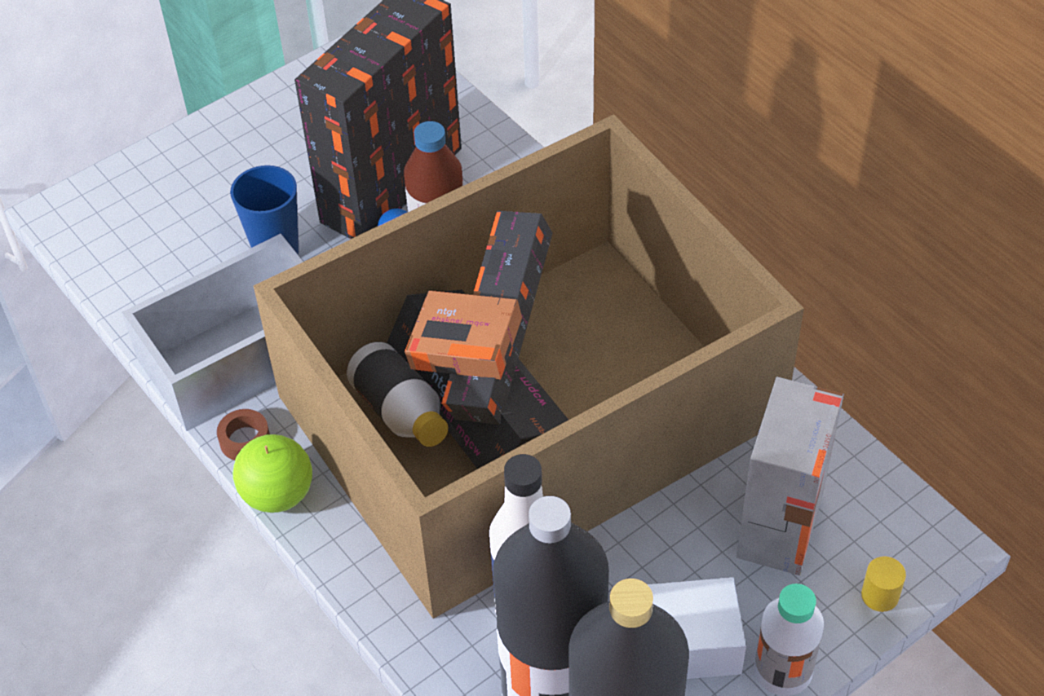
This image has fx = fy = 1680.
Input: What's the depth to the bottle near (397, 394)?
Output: 1.55 m
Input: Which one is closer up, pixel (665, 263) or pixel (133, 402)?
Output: pixel (665, 263)
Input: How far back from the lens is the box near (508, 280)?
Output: 1.56 m
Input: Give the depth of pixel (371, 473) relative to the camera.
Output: 1.46 m
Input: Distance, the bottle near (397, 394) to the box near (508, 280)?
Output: 0.15 m
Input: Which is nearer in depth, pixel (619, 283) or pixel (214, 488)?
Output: pixel (619, 283)
